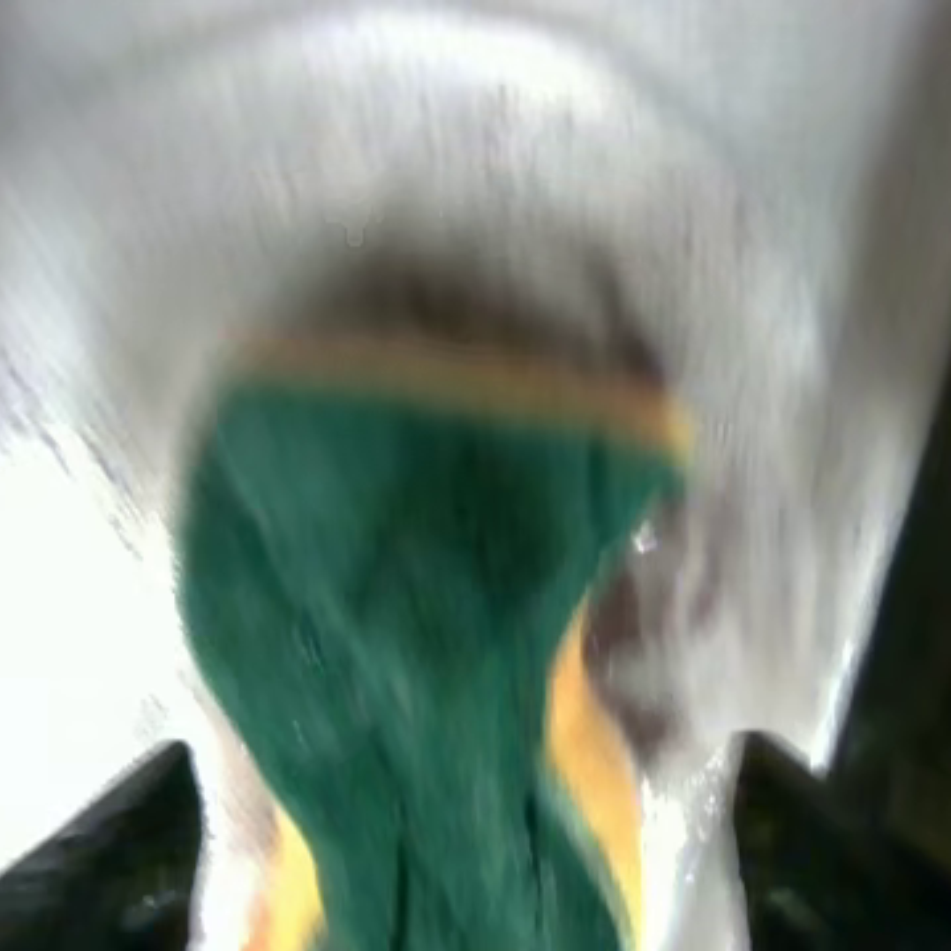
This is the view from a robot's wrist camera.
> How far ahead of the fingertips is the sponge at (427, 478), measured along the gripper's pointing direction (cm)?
2.8 cm
